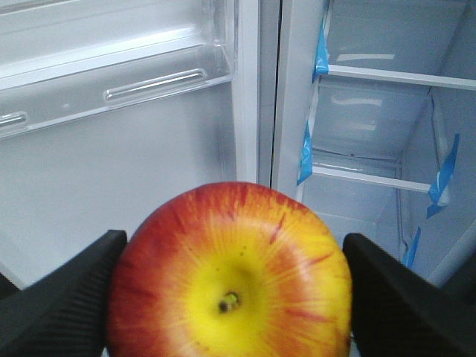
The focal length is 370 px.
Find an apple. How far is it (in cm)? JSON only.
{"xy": [232, 271], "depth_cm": 9.5}
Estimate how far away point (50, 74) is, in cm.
30.1
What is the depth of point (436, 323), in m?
0.069
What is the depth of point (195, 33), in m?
0.339
